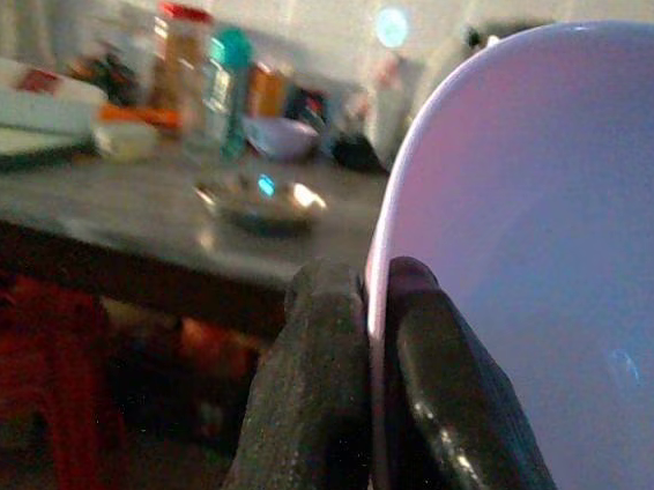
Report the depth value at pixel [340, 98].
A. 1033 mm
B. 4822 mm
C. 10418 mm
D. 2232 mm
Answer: A.
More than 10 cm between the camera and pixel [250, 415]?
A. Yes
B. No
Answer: B.
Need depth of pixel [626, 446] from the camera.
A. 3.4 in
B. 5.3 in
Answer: B.
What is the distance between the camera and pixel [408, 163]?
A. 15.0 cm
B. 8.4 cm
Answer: B.
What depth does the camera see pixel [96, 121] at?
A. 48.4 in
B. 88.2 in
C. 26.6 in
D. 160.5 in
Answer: C.
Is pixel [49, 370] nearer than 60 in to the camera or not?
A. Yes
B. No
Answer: A.
